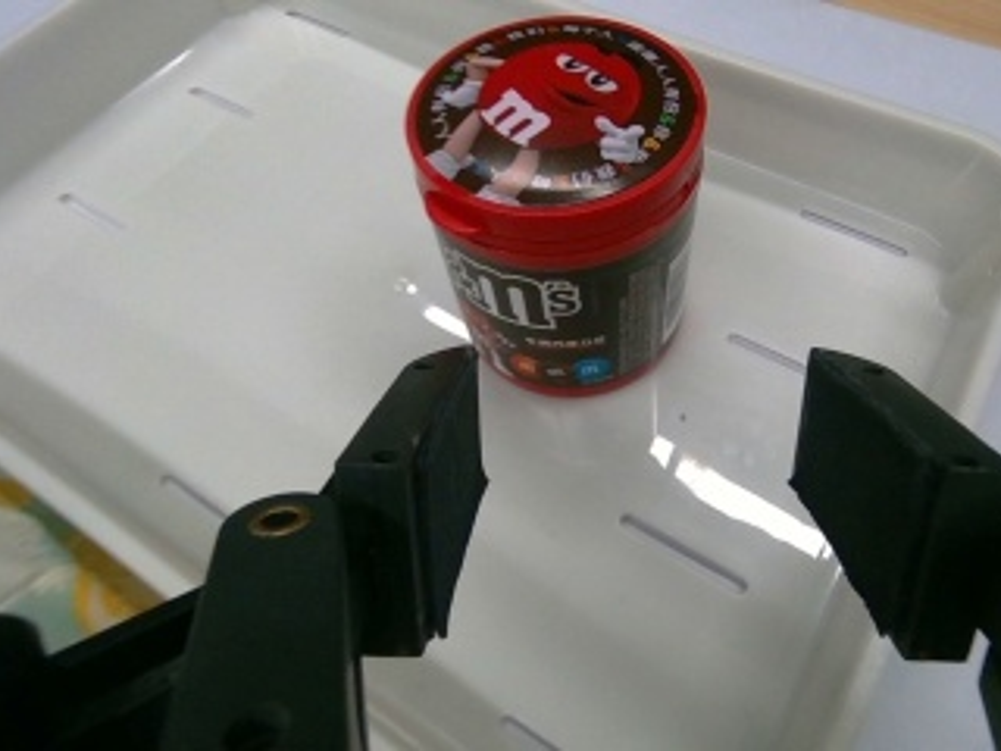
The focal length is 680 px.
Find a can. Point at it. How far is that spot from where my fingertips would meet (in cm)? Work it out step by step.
Where the fingertips would meet: at (633, 427), depth ≈ 11.2 cm
Can: at (570, 220), depth ≈ 12.9 cm
Ahead = object depth - fingertip depth = 12.9 - 11.2 = 1.7 cm
Right of the fingertips ≈ -1.1 cm
Down from the fingertips ≈ -3.8 cm
Total distance = sqrt(ahead^2 + right^2 + down^2) = sqrt(1.7^2 + (-1.1)^2 + (-3.8)^2) = 4.3 cm
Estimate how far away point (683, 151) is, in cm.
13.4
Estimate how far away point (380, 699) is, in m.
0.158
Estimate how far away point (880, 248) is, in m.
0.211
